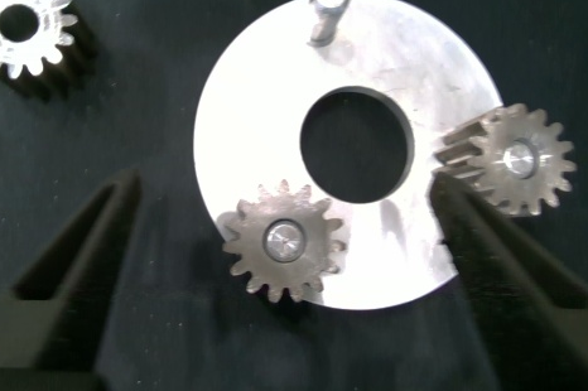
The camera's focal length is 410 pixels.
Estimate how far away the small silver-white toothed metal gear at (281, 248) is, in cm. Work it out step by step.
Real size ≈ 3.9 cm
Edge pixels: (258, 291), (310, 198)
Size in the image = √((310 - 258)² + (291 - 198)²) = 107 px
Depth = focal length · real size / size in the image = 410 · 3.9 / 107 = 14.9 cm
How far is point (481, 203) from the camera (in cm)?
10.7
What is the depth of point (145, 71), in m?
0.174
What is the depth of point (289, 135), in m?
0.169
